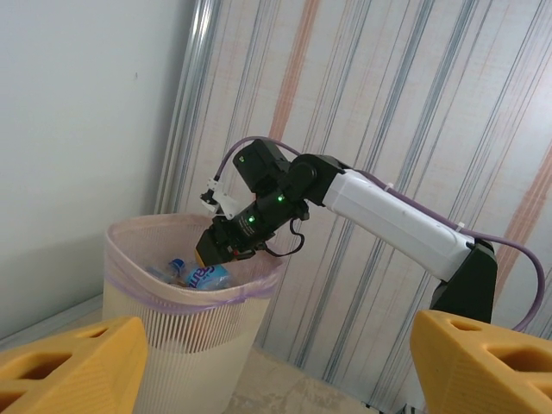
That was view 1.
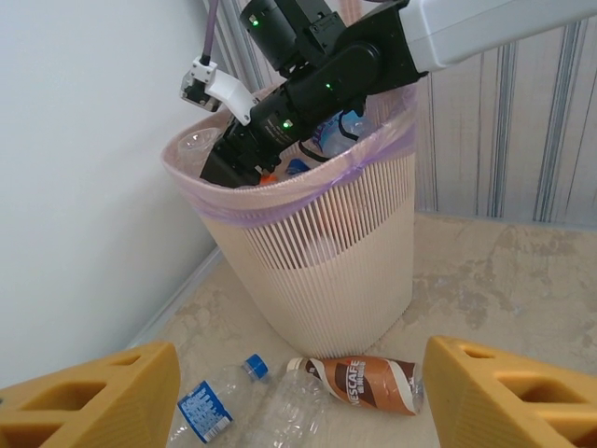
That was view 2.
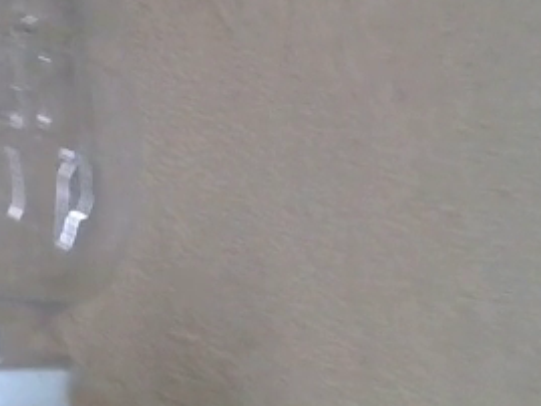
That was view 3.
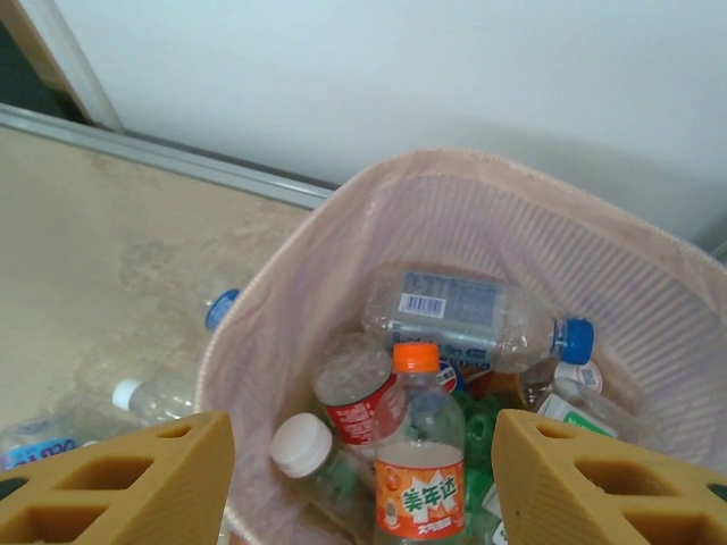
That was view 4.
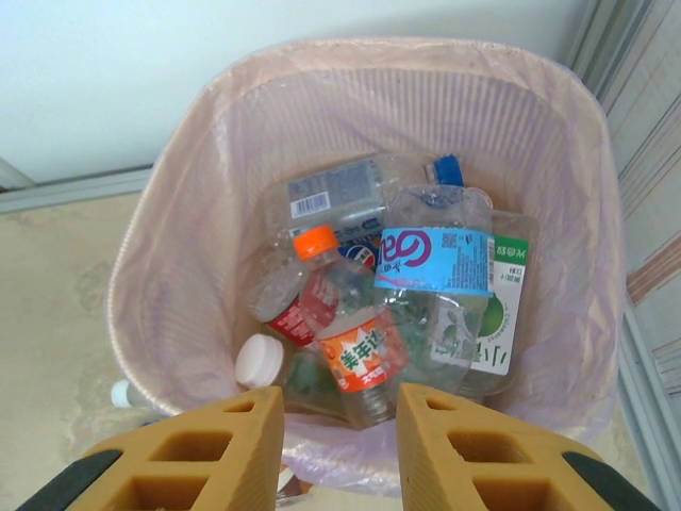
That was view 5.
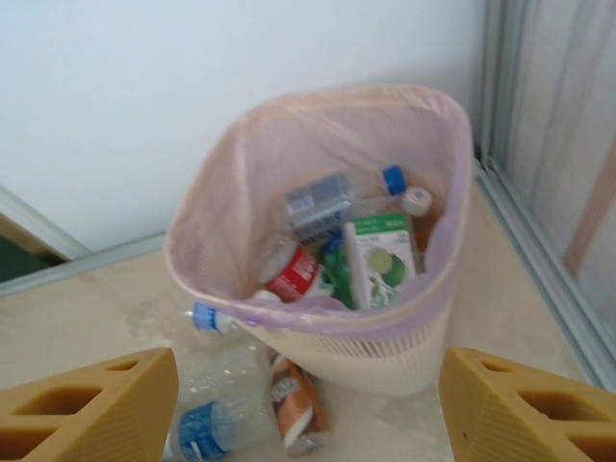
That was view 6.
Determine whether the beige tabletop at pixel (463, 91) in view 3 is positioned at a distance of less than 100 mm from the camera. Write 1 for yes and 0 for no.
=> 0
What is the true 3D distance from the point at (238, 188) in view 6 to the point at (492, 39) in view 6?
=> 420 mm
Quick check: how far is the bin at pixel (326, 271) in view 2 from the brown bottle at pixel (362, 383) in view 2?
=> 138 mm
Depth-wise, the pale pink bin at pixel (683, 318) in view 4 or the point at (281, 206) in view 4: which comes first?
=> the pale pink bin at pixel (683, 318) in view 4
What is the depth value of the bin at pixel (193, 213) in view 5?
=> 282 mm
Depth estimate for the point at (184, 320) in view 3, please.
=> 167 mm
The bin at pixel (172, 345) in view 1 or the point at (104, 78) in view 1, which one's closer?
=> the bin at pixel (172, 345) in view 1
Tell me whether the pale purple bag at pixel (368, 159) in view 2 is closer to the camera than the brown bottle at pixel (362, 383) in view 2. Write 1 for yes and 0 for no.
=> 1
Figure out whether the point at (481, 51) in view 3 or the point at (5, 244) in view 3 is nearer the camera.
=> the point at (5, 244) in view 3
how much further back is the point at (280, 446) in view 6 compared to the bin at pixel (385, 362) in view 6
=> 155 mm
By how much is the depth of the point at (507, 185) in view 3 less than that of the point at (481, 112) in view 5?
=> 115 mm
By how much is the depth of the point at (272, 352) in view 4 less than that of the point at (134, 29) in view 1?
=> 450 mm
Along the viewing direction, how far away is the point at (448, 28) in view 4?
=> 460 mm
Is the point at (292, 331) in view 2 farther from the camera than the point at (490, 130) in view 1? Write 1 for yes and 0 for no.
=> 0
